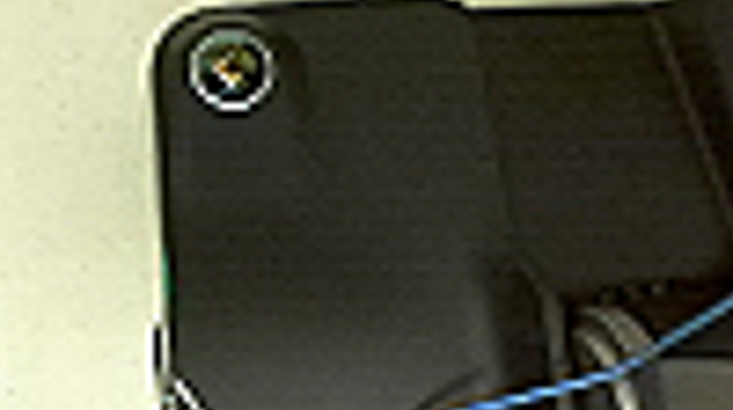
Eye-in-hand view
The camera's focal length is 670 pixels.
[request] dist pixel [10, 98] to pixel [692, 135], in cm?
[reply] around 66.2 cm
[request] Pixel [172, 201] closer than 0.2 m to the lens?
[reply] no
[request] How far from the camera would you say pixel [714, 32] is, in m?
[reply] around 0.500 m
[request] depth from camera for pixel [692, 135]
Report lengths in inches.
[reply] around 20.1 in
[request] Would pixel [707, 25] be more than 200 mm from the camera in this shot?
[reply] yes
